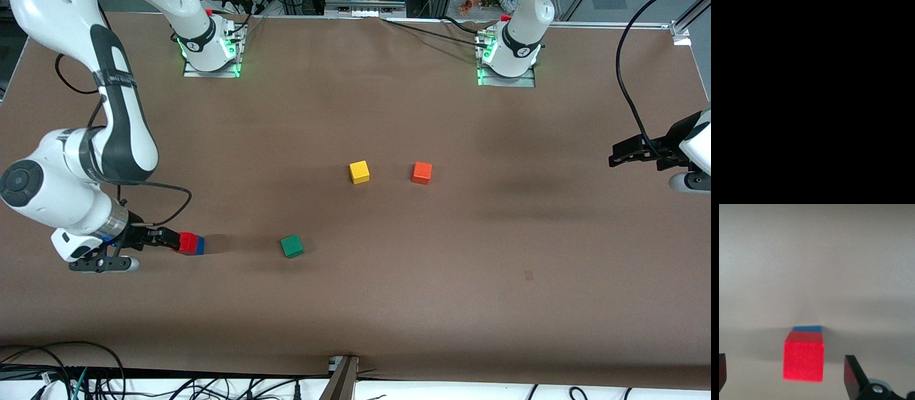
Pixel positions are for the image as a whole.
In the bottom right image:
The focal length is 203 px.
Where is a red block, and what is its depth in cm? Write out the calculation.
Position in the image: (804, 358)
Edges: (783, 355), (823, 357)
Size in pixels = sqrt((823 - 783)^2 + (357 - 355)^2) = 40 px
Actual size ≈ 5.0 cm
Depth = focal length * actual size / size in pixels = 203 * 5.0 / 40 = 25.4 cm
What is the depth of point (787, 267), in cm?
33.9
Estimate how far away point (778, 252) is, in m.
0.340
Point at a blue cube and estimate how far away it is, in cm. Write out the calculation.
Position in the image: (807, 329)
Edges: (792, 329), (822, 329)
Size in pixels = 822 - 792 = 30 px
Actual size ≈ 4.8 cm
Depth = focal length * actual size / size in pixels = 203 * 4.8 / 30 = 32.5 cm
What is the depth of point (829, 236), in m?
0.333
